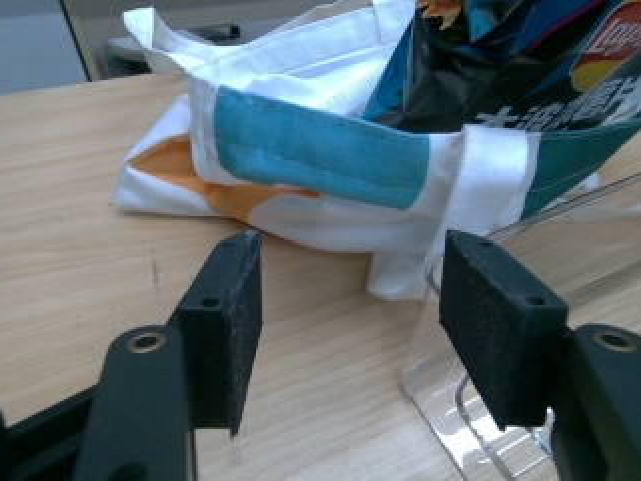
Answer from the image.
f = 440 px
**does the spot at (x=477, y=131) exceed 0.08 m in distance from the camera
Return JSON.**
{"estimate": true}

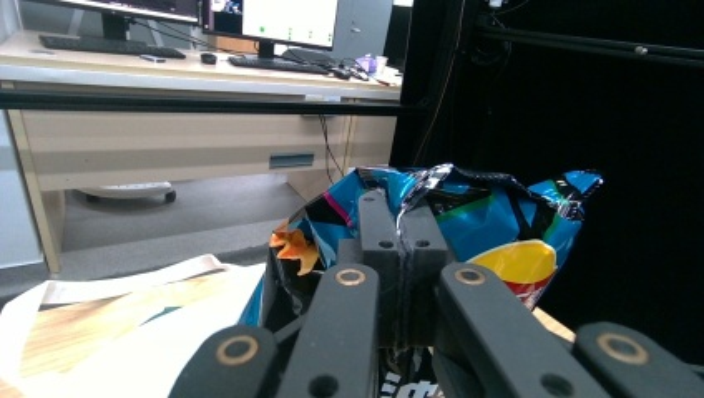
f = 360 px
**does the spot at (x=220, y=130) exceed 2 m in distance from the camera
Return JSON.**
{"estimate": false}

